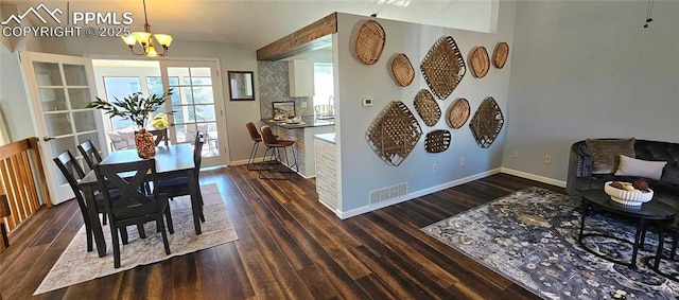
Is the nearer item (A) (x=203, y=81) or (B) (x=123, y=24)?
(B) (x=123, y=24)

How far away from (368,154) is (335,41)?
124 cm

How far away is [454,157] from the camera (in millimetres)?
4051

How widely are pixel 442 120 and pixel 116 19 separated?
4536 millimetres

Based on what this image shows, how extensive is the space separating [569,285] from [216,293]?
2.47 meters

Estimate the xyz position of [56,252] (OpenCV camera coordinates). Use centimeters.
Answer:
(-252, 92, 257)

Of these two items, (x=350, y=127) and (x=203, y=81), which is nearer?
(x=350, y=127)

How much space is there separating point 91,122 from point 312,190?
10.9 ft

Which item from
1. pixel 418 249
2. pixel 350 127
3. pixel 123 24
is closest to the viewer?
pixel 418 249

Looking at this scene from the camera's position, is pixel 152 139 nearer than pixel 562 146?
Yes

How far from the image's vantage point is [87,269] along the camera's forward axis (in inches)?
90.9

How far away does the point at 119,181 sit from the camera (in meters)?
2.18

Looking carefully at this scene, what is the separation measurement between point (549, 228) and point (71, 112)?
589 centimetres

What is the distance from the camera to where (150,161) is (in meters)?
2.20

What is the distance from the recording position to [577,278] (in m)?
2.10

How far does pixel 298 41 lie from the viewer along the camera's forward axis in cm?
371

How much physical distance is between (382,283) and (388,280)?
0.20 feet

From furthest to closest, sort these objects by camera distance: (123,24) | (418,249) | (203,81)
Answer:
1. (203,81)
2. (123,24)
3. (418,249)

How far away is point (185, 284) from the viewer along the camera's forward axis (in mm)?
2119

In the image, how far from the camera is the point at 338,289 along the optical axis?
2041mm

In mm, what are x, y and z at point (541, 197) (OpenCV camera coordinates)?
(2541, 600, 3625)

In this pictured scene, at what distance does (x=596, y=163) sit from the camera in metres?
3.21

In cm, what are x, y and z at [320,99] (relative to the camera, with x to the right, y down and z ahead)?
(-42, -114, 648)
